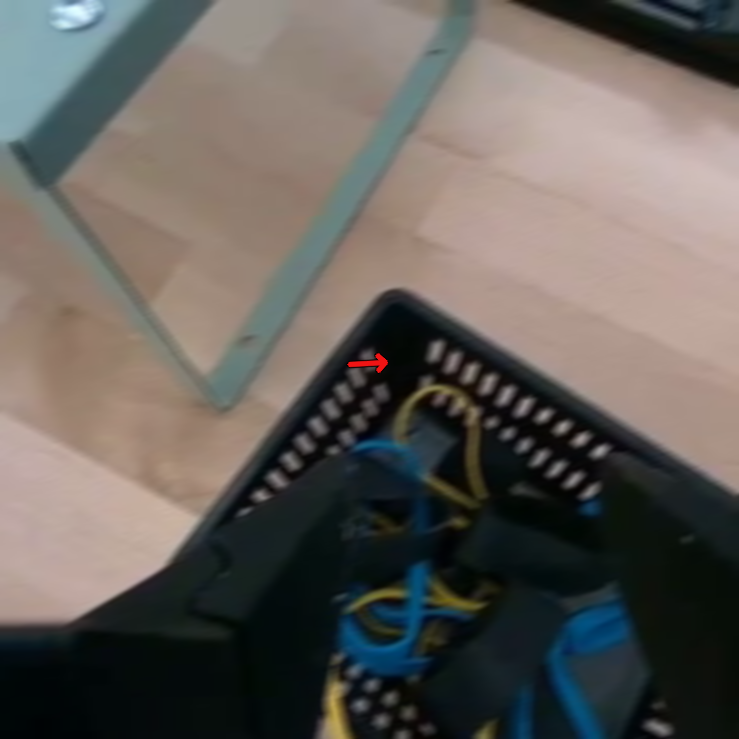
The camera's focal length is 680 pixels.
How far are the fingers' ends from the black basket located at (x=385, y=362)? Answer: 12.6 cm
